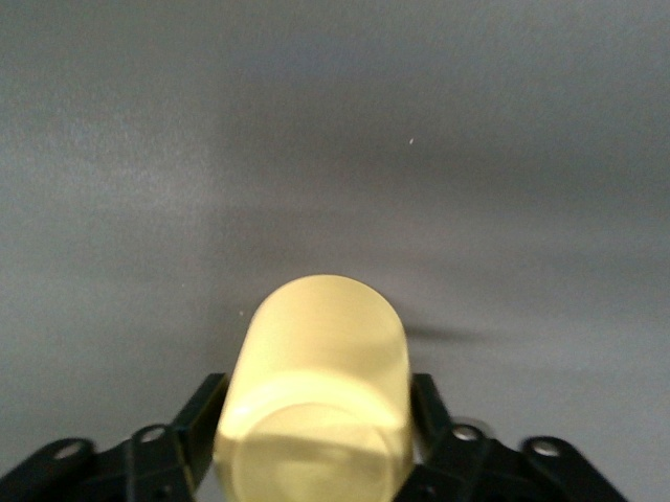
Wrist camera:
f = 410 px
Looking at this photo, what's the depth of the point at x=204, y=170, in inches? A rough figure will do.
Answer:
7 inches from the camera.
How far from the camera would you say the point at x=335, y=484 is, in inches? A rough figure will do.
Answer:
Looks like 5 inches.
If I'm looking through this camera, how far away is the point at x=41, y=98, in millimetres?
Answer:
I'd say 175 millimetres.
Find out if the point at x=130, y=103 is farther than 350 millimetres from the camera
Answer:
No
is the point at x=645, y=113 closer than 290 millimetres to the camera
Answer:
Yes
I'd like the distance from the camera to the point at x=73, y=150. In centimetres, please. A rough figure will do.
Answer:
18 centimetres from the camera.
